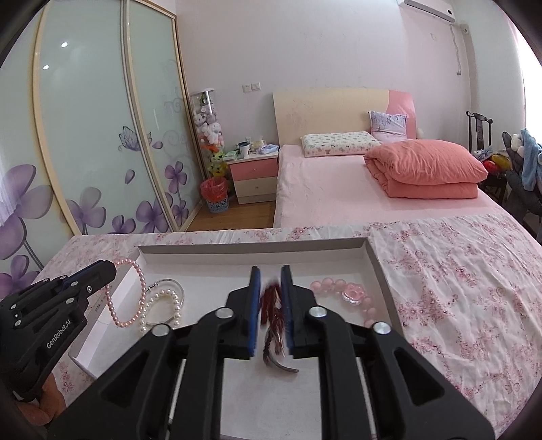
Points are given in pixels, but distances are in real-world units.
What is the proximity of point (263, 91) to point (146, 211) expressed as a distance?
1.527m

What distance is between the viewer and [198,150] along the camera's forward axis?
2086 millimetres

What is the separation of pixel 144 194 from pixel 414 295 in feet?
5.136

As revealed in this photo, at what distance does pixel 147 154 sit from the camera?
4.240ft

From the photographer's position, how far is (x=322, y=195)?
1067 mm

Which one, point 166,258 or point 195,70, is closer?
point 166,258

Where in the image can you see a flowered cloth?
(457, 271)

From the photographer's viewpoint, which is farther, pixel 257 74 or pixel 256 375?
pixel 257 74

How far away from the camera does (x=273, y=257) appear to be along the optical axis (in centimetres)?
25.2

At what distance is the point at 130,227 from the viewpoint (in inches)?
45.32

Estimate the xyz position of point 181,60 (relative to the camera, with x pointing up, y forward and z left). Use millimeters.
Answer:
(1669, 1569, 936)

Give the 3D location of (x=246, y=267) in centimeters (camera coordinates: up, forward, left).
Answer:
(-5.9, 25.7, 3.0)

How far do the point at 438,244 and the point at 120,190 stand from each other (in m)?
1.473

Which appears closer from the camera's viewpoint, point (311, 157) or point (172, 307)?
point (172, 307)

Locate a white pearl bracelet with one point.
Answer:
[163,310]

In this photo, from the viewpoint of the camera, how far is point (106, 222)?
0.937m

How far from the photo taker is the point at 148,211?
4.394 ft

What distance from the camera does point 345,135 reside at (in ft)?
5.554

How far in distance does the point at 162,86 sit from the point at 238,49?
32.52 inches
